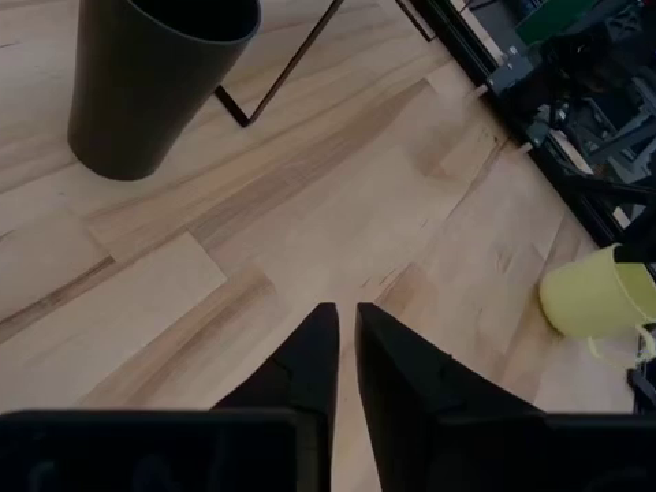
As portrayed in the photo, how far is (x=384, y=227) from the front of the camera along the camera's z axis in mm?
402

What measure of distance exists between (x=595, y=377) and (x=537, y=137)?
0.333m

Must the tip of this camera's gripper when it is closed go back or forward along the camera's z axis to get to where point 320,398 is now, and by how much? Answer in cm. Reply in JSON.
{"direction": "back", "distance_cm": 4.8}

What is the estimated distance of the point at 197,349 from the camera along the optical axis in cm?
25.5

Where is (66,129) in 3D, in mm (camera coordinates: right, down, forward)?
(-161, -72, 264)

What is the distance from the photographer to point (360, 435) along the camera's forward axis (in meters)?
0.297

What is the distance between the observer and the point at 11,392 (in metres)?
0.195

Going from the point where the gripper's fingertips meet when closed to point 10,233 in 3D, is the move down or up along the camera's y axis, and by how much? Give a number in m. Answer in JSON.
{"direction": "up", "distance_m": 0.027}

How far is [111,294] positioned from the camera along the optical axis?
0.787 feet

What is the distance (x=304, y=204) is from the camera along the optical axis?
355 millimetres

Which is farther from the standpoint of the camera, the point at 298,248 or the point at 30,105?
the point at 298,248

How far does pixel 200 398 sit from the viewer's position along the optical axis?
0.245 metres

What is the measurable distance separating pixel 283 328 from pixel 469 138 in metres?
0.397

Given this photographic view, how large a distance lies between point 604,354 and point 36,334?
1.947ft

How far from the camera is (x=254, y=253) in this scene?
1.010 feet

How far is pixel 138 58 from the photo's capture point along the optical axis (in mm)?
190

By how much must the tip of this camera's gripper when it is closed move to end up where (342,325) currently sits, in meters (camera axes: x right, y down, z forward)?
(0.005, 0.039, 0.217)

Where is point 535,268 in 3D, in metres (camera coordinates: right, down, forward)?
(0.246, 0.027, 0.534)

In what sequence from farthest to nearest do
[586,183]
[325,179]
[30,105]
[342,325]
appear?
[586,183] > [325,179] > [342,325] > [30,105]

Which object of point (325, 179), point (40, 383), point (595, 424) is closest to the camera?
point (595, 424)

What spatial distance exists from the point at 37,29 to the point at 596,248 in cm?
71.8

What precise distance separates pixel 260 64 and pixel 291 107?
47 millimetres

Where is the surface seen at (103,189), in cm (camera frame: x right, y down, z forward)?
(-13.6, -3.4, 26.1)

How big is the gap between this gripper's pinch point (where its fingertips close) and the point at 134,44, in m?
0.157

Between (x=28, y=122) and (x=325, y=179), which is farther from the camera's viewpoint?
(x=325, y=179)

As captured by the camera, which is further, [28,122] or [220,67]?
[28,122]

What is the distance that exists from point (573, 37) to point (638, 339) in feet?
1.360
